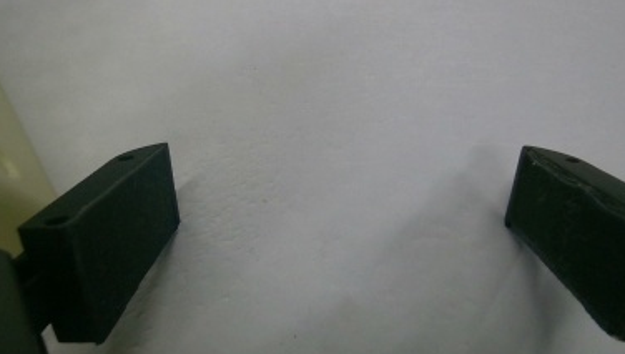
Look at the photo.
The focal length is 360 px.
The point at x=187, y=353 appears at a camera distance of 9 centimeters.
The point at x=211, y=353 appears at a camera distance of 9 centimeters.
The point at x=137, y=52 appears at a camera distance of 12 centimeters.
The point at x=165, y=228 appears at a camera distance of 9 centimeters.
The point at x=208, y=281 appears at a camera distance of 9 centimeters.
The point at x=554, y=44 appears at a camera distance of 12 centimeters.
